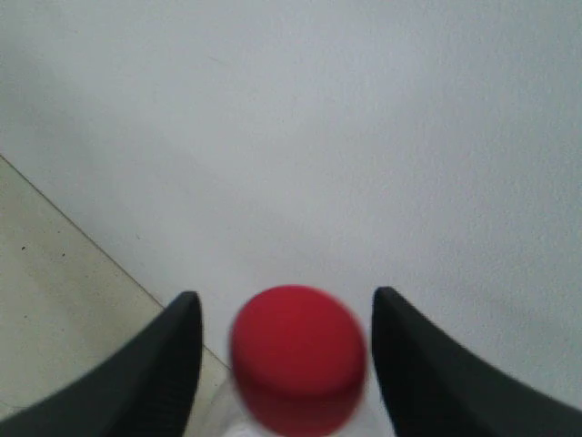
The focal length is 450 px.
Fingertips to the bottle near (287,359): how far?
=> 2.0 centimeters.
